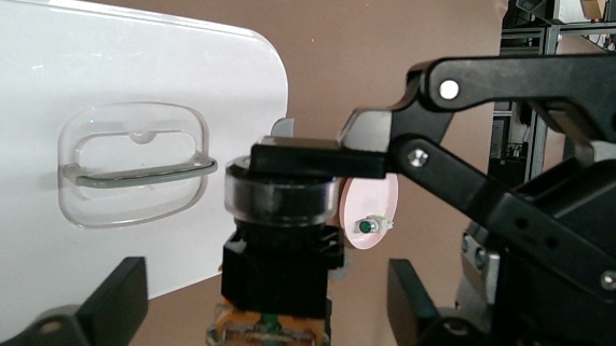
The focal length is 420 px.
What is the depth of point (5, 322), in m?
0.27
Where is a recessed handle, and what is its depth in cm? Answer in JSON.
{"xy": [200, 165], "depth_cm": 35.4}
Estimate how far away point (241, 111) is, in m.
0.40
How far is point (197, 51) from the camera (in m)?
0.36
